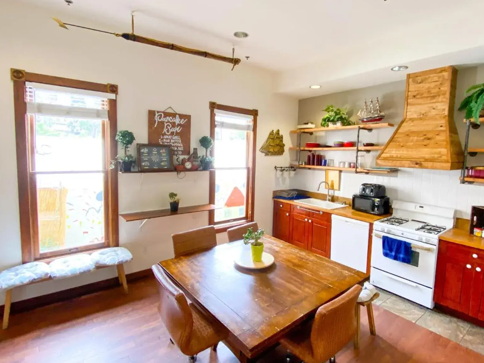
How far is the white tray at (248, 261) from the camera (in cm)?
221.5
